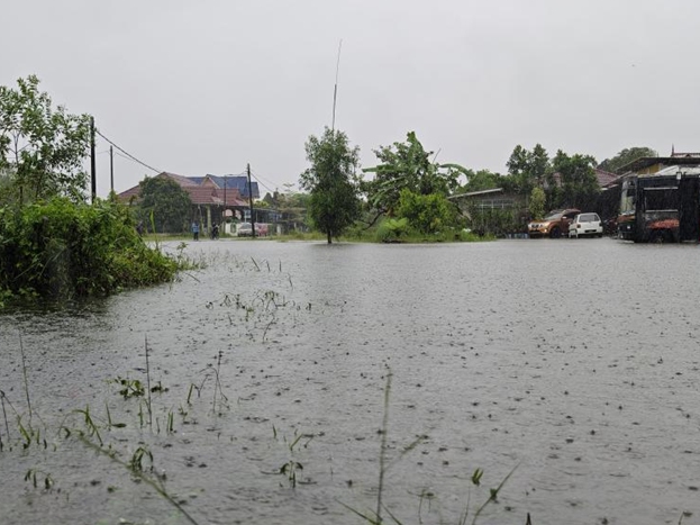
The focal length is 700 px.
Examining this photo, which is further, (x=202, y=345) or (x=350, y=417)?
(x=202, y=345)

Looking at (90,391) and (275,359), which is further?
(275,359)

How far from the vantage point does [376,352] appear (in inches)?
198

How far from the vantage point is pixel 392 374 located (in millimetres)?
4270

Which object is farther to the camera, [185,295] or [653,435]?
[185,295]

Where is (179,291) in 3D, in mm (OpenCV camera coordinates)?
(-2421, 414, 9867)

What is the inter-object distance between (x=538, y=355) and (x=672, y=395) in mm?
1188

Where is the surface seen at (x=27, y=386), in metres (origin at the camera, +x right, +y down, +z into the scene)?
(-1.81, 0.69, 3.90)

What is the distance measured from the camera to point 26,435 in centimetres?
288

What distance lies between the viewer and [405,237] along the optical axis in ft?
117

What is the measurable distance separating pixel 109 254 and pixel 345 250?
15491 mm

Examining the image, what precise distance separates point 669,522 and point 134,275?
970 centimetres

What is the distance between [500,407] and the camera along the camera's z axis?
3.49 metres

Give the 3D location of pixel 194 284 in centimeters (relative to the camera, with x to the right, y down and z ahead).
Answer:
(-244, 35, 1094)

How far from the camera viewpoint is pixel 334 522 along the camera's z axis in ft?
7.13

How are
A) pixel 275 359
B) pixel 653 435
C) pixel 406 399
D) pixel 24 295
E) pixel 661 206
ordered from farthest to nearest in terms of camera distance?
pixel 661 206, pixel 24 295, pixel 275 359, pixel 406 399, pixel 653 435

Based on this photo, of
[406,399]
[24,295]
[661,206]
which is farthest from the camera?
[661,206]

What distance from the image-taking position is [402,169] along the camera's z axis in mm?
41136

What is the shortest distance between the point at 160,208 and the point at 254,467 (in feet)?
180

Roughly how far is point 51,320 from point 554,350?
4628mm

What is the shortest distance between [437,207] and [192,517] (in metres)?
34.7

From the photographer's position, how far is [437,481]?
2.50m

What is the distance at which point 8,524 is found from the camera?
7.03 ft
